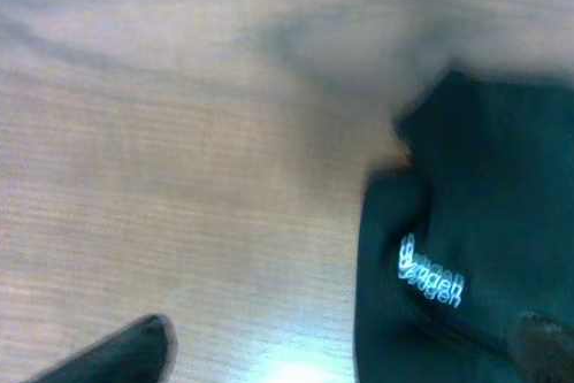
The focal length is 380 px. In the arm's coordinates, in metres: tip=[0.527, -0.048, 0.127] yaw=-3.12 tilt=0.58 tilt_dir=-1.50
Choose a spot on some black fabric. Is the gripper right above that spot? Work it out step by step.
Black fabric: at (550, 196)
Spot straight below the gripper: (349, 284)
Offset right in the picture ≈ 0.122 m
Offset up in the picture ≈ 0.054 m
Picture right, in the arm's axes = (cos(yaw), sin(yaw)) = (cos(-3.12), sin(-3.12)) = (-1.000, -0.022)
Picture up, in the arm's axes = (-sin(yaw), cos(yaw)) = (0.022, -1.000)
Move = offset right × picture right + offset up × picture up = 0.122 × (-1.000, -0.022) + 0.054 × (0.022, -1.000) = (-0.121, -0.057) m
New position = tip + move = (0.527, -0.048) + (-0.121, -0.057) = (0.406, -0.105) m
Distance to move = √((-0.121)² + (-0.057)²) = 0.134 m
Lined up (within 0.02 m)? 0.134 ≥ 0.02, so no
